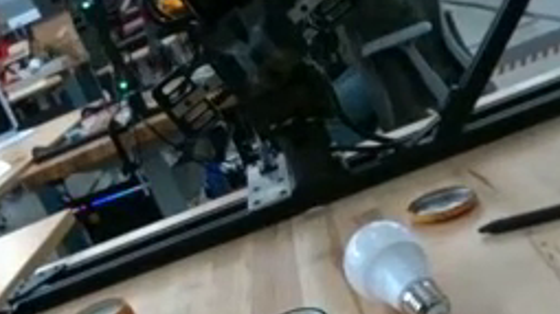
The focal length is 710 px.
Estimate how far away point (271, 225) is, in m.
0.764
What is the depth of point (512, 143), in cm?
70.7
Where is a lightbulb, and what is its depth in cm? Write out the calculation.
Pixel: (385, 260)
Opposite edges: (348, 243), (435, 285)
Apparent size = √((435 − 348)² + (285 − 243)²) = 97 px
Real size ≈ 6.8 cm
Depth = focal length × real size / apparent size = 710 × 6.8 / 97 = 49.8 cm
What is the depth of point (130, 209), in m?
2.415
